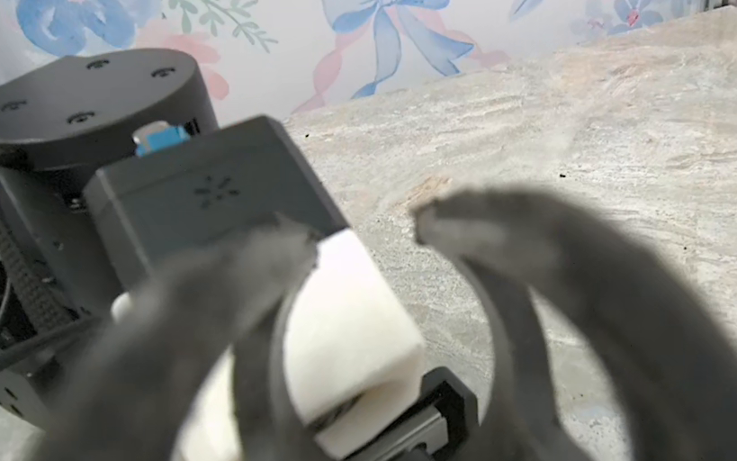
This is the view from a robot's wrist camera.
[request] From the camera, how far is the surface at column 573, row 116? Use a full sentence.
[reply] The depth of the surface at column 573, row 116 is 511 millimeters.
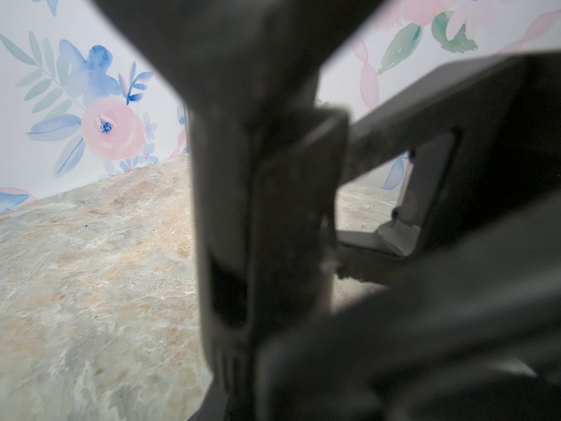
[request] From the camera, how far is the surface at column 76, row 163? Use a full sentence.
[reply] The depth of the surface at column 76, row 163 is 430 millimeters.
